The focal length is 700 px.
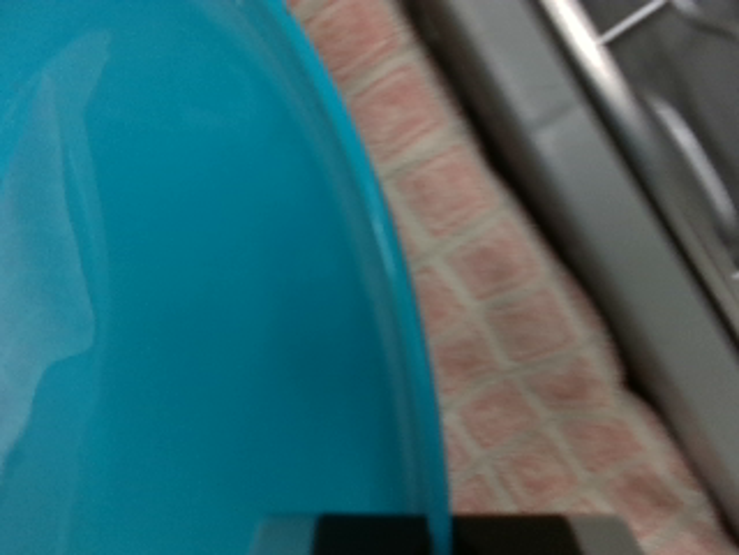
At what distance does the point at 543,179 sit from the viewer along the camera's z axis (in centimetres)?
16.9

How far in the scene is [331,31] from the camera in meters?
0.17

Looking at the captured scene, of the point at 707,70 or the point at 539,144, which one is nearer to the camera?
the point at 539,144

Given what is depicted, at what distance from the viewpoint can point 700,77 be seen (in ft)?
0.81

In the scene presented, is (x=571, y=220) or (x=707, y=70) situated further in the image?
(x=707, y=70)

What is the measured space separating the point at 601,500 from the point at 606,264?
0.243 feet

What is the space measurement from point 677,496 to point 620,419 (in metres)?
0.03

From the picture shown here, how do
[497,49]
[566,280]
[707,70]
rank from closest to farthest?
1. [497,49]
2. [566,280]
3. [707,70]

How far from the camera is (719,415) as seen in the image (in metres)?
0.17

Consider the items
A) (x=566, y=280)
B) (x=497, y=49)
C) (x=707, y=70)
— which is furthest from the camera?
(x=707, y=70)

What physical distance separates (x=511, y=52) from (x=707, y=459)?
117 millimetres

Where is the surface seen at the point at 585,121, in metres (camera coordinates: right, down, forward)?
(0.047, -0.036, 0.164)

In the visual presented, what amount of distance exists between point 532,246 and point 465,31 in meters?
0.06

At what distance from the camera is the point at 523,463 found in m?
0.20

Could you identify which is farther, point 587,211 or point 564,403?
point 564,403

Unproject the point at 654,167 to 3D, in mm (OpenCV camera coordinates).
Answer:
(64, -25, 165)

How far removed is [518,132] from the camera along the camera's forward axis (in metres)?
0.17

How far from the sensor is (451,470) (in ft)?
0.68

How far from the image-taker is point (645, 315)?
17.0cm

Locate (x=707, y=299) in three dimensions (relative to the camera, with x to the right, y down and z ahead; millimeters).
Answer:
(78, 5, 169)

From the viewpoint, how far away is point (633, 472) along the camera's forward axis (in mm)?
203

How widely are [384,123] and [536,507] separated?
0.12 metres

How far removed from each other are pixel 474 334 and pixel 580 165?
0.173ft
